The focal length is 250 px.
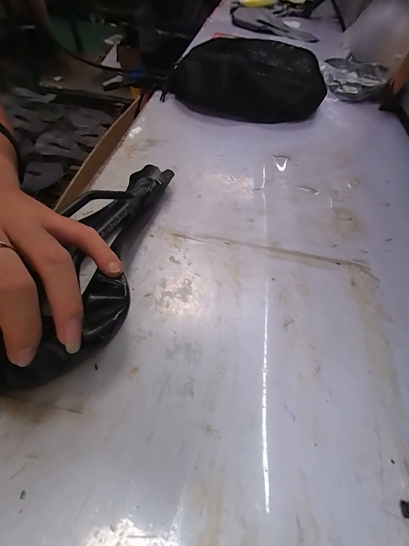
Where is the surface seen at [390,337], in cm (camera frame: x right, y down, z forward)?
(16.7, 5.7, 22.6)

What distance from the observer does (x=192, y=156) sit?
1.198ft

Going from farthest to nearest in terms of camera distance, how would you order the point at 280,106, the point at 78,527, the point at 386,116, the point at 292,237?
1. the point at 386,116
2. the point at 280,106
3. the point at 292,237
4. the point at 78,527

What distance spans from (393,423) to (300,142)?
0.389 m

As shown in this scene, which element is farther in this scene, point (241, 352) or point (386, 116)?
point (386, 116)

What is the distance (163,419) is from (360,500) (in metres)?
0.134

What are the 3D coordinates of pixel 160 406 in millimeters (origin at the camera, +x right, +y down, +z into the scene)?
(-31, 95, 181)

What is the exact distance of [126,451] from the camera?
6.47 inches

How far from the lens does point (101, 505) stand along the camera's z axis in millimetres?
148

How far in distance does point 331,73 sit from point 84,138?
1.294 m

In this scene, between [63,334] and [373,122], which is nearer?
[63,334]

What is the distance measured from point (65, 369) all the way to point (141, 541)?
0.349 ft

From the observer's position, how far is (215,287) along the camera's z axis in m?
0.243

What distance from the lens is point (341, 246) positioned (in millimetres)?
287

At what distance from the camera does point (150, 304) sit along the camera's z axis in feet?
0.741

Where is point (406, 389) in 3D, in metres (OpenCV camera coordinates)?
(0.161, 0.093, 0.201)

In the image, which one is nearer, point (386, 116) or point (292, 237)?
point (292, 237)

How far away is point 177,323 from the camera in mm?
218

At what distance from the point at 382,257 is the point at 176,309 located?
234 millimetres

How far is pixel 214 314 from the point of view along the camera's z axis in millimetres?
226

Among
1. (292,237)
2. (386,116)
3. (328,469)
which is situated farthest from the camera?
(386,116)

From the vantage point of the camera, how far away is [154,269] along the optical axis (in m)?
0.248

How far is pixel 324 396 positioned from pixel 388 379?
0.059m
